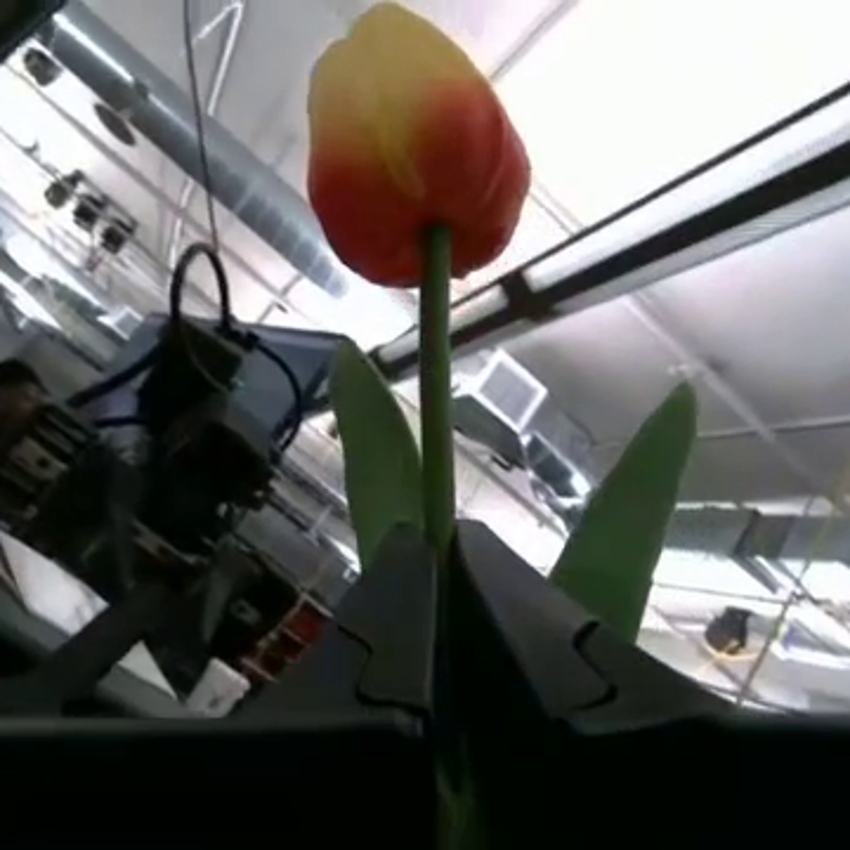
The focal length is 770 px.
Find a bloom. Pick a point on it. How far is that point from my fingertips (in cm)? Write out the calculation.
Where the fingertips would meet: at (443, 557), depth ≈ 10.9 cm
Bloom: at (416, 140), depth ≈ 10.5 cm
Ahead = object depth - fingertip depth = 10.5 - 10.9 = -0.4 cm
Right of the fingertips ≈ -0.4 cm
Down from the fingertips ≈ -5.8 cm
Total distance = √(ahead² + right² + down²) = √((-0.4)² + (-0.4)² + (-5.8)²) = 5.8 cm
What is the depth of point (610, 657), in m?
0.067
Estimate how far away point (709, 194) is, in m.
1.249
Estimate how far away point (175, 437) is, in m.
0.451
